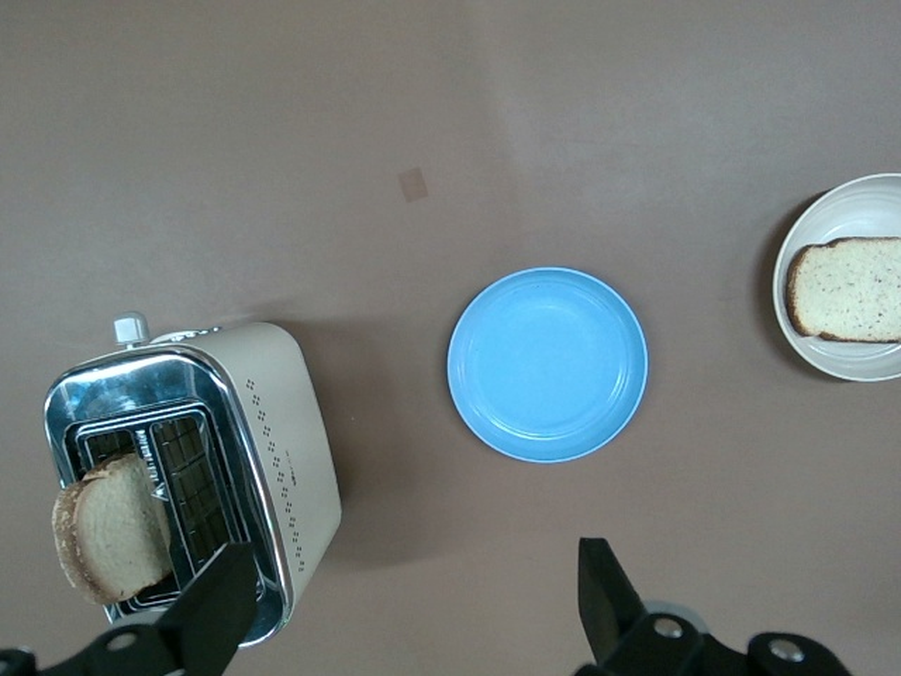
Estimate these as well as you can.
Quick one: is the bread slice seen at <110, 528> right or left of the gripper in the frame? Answer: Left
If the goal is alignment with the blue plate seen at <549, 351>, is the correct sideways move for the gripper right or left? Answer: Right
Compared with the bread slice seen at <110, 528>, is the blue plate seen at <549, 351> down or up in the picture? Answer: Up
